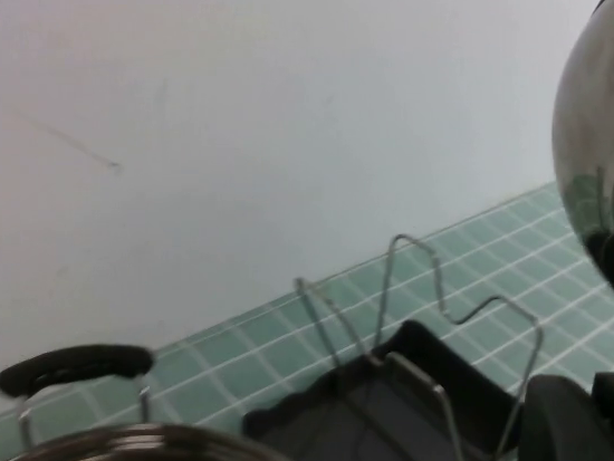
Input: Please report the distance between the lens and the spot at pixel 573,267.
Output: 83.3 cm
Input: Please report the distance between the lens and the spot at pixel 272,428.
Output: 55.6 cm
Input: Please report the distance between the lens and the spot at pixel 510,258.
Output: 82.9 cm
Input: Please report the distance between the lens and the spot at pixel 32,371.
Output: 37.3 cm
